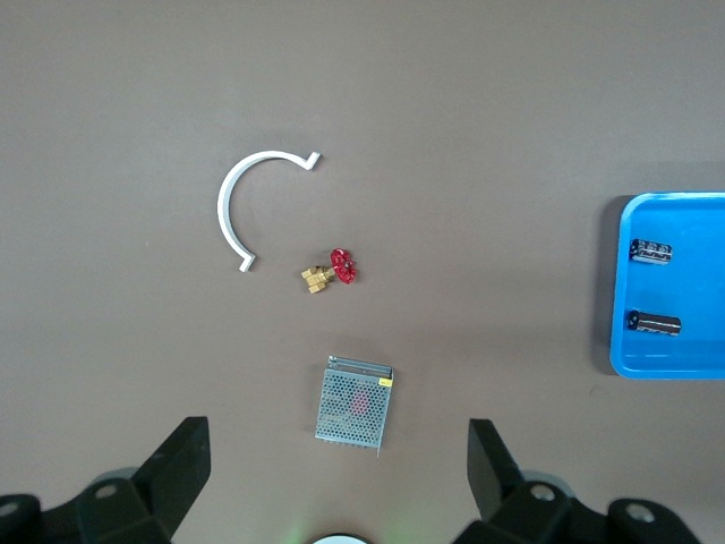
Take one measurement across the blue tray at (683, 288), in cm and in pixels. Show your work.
True span ≈ 26.0 cm
Opposite edges: (667, 193), (667, 377)
Span in the image = 377 - 193 = 184 px
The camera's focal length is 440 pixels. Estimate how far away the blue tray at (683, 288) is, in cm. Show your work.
Distance from the camera = focal length * true span / span in the image = 440 * 26.0 / 184 = 62.2 cm
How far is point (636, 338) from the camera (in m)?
0.646
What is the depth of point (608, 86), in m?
0.598
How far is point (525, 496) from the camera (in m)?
0.103
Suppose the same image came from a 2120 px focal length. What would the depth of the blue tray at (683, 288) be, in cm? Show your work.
Distance from the camera = focal length * true span / span in the image = 2120 * 26.0 / 184 = 299.6 cm
